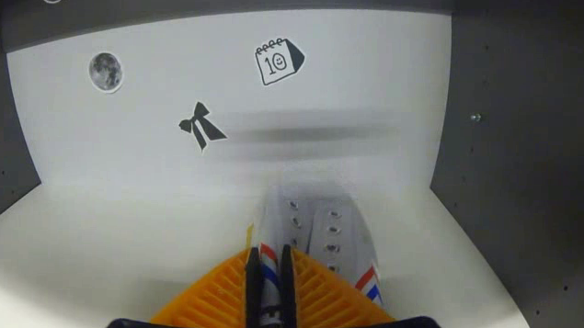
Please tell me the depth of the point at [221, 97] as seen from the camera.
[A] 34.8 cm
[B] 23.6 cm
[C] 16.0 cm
[B] 23.6 cm
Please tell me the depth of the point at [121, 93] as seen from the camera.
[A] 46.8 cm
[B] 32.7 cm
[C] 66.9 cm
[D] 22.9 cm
[D] 22.9 cm
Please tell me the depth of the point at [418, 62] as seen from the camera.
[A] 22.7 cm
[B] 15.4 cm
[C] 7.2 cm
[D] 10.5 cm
[A] 22.7 cm
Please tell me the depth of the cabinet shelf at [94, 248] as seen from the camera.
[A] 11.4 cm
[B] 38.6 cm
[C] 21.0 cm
[C] 21.0 cm
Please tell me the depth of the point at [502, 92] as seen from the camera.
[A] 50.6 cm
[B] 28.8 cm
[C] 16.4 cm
[C] 16.4 cm
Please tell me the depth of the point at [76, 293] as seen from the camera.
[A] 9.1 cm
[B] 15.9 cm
[B] 15.9 cm
